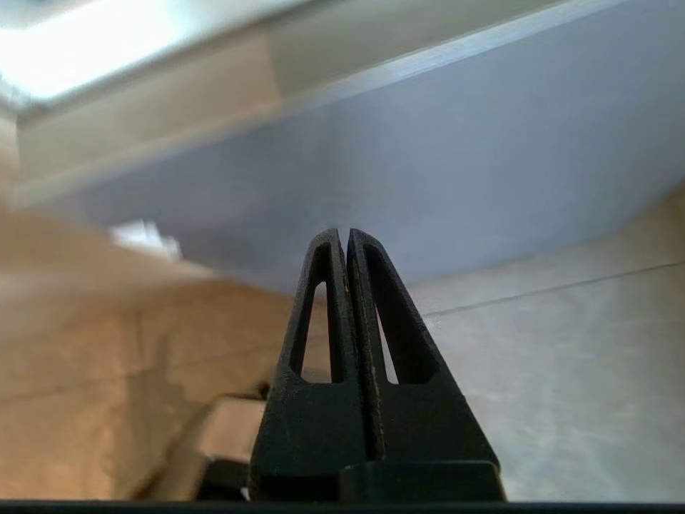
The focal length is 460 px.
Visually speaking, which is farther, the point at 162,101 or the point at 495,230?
the point at 495,230

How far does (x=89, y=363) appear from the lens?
111.7cm

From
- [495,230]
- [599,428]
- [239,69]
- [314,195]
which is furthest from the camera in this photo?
[599,428]

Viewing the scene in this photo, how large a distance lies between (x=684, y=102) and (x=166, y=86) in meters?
0.395

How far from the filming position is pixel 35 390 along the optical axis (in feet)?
3.747

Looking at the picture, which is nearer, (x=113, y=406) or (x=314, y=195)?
(x=314, y=195)

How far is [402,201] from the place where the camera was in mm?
452

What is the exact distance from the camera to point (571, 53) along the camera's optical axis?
0.926 ft

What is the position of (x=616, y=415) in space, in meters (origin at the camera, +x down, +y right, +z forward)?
(0.295, 0.508, 0.890)

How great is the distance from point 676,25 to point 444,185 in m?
0.196

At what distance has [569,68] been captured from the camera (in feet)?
0.971

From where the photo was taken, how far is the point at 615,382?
0.900 meters

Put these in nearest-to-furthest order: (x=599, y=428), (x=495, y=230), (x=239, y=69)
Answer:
(x=239, y=69), (x=495, y=230), (x=599, y=428)

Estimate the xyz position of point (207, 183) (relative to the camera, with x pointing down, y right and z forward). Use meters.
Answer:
(-0.054, -0.099, 0.328)

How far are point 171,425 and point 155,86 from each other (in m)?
0.946

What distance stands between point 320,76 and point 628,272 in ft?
2.887

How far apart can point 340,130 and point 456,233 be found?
13.95 inches

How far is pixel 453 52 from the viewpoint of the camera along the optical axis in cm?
25.9

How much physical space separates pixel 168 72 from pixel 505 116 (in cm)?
23.5

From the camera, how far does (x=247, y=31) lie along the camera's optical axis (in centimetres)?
28.3

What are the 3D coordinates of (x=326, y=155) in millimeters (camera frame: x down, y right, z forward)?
(-73, -13, 332)

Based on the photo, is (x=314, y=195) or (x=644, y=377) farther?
(x=644, y=377)

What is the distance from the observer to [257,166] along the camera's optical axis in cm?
32.3
